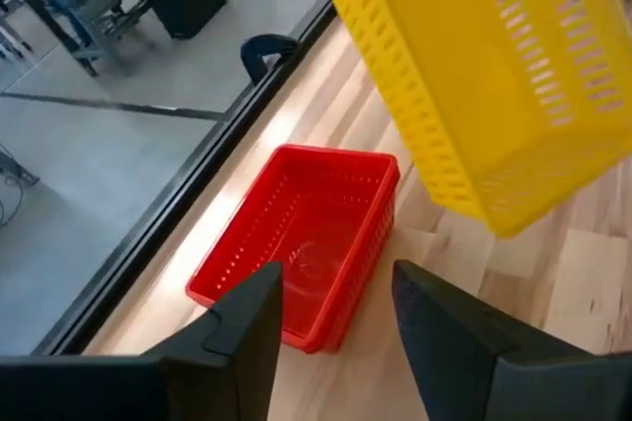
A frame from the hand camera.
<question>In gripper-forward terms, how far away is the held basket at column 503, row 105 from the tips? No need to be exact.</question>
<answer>162 millimetres.</answer>
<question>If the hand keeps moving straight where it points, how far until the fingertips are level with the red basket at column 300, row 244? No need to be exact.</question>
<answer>215 millimetres.</answer>
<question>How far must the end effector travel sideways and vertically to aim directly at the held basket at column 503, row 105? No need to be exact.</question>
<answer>Right by 119 millimetres, up by 38 millimetres.</answer>
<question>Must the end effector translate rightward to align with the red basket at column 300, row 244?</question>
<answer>No.</answer>
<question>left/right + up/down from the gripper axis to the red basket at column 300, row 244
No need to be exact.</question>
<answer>Left by 18 millimetres, down by 87 millimetres.</answer>
